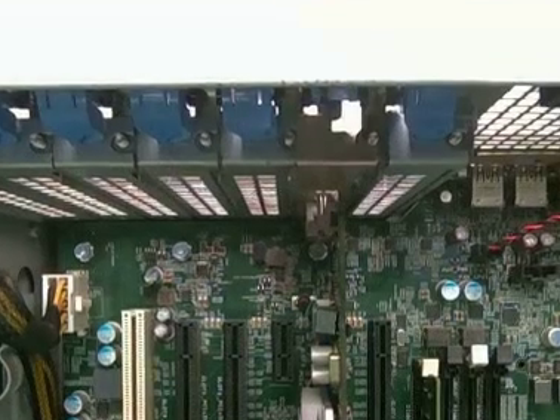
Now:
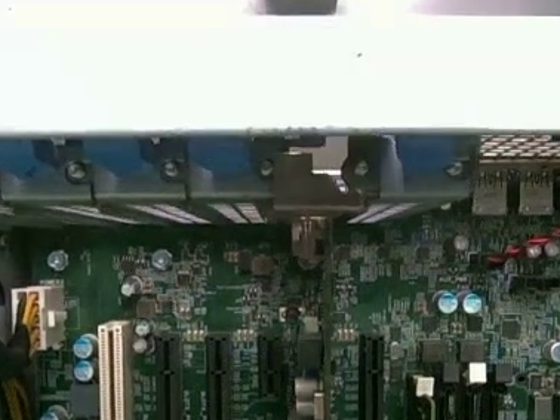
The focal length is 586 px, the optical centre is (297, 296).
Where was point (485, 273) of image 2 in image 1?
[484, 263]
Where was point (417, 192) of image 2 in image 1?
[421, 159]
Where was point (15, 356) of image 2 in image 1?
[48, 331]
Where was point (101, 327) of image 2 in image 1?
[124, 312]
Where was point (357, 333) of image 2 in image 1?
[366, 320]
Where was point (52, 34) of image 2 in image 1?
[121, 2]
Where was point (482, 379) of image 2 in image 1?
[484, 360]
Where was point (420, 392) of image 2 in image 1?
[425, 372]
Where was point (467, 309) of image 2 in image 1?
[468, 296]
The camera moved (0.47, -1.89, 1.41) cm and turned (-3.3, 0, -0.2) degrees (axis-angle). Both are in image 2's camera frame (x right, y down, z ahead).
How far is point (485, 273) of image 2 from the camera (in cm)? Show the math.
Same point in image 1: (484, 263)
Lens distortion: small
Corrected for the turn = (484, 263) rotated by (3.3, 0, 0.2) degrees = (485, 230)
Shift in y = 230 - 273 = -43 px
Pixels from centre = 230 - 296 = -66 px
Depth = (focal length * move down - pixels from centre * move ahead) / shift = (586 * (-1.89) - (-66) * 1.41) / (-43) = (-1107.54 - (-93.06)) / (-43) = -1014.48 / (-43) = 23.6 cm
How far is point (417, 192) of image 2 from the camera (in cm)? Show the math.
Same point in image 1: (421, 159)
Lens distortion: small
Corrected for the turn = (421, 159) rotated by (3.3, 0, 0.2) degrees = (423, 123)
Shift in y = 123 - 192 = -69 px
Pixels from centre = 123 - 296 = -173 px
Depth = (focal length * move down - pixels from centre * move ahead) / shift = (586 * (-1.89) - (-173) * 1.41) / (-69) = (-1107.54 - (-243.93)) / (-69) = -863.61 / (-69) = 12.5 cm
